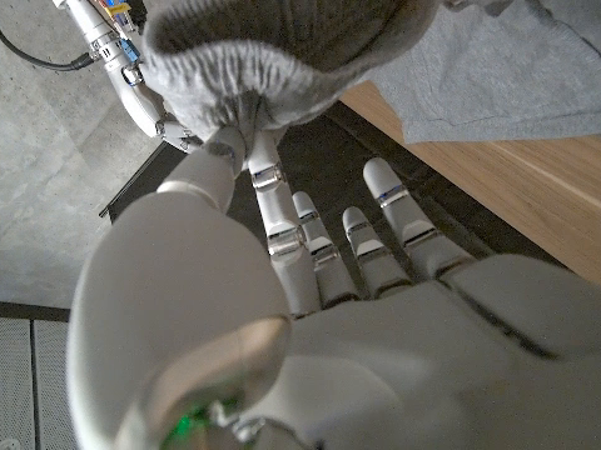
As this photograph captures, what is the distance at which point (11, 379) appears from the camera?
0.966 meters

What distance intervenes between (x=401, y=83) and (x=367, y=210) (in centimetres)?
24.9

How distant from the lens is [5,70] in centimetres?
69.8

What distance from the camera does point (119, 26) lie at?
355 millimetres

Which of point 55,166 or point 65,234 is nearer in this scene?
point 55,166

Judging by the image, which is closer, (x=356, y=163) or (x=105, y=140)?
(x=356, y=163)

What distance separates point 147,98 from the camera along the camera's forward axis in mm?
391

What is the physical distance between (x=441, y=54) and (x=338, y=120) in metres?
0.407

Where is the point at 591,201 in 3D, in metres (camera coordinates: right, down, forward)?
(0.343, -0.024, 0.382)

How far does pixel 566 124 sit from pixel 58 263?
1652 millimetres

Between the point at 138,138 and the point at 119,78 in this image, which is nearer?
the point at 119,78

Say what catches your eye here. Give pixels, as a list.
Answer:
- elastic waistband (238,75)

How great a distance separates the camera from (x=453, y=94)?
410 millimetres

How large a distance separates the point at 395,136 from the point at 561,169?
1.104ft

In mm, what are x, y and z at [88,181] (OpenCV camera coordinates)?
(-854, -160, 1022)

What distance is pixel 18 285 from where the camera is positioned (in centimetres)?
110.2

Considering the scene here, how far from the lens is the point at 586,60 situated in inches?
10.50

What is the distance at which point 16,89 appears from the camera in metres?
0.733
